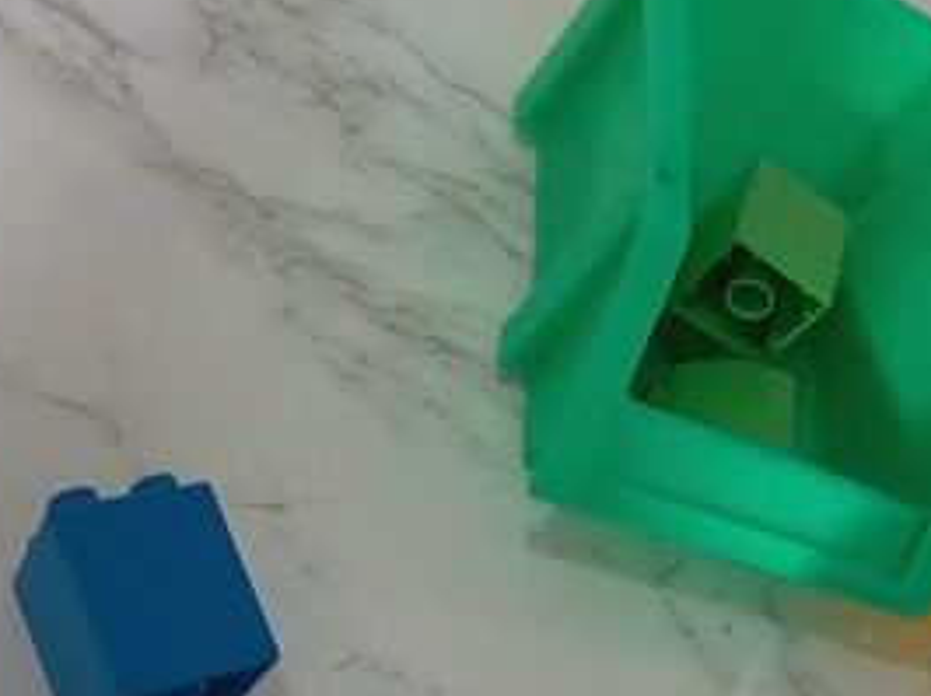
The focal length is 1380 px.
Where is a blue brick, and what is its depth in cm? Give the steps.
Position in the image: (134, 585)
Edges: (37, 642), (244, 567)
Size in the image = sqrt((244 - 37)^2 + (642 - 567)^2) = 220 px
True size: about 4.0 cm
Distance from the camera = focal length * true size / size in the image = 1380 * 4.0 / 220 = 25.1 cm
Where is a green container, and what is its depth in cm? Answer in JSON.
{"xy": [726, 54], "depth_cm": 40.7}
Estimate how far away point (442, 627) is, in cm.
31.6
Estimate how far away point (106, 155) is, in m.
0.323
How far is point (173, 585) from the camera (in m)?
0.250
